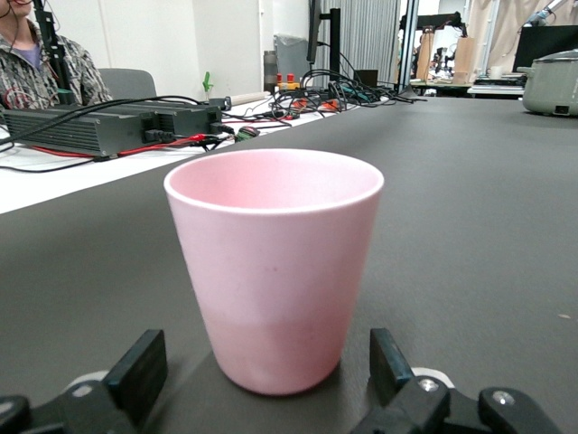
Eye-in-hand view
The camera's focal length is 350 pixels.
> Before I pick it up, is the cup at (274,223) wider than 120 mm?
nope
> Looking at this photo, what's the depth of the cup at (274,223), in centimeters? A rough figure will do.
9
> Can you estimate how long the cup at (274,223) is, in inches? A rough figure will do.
4
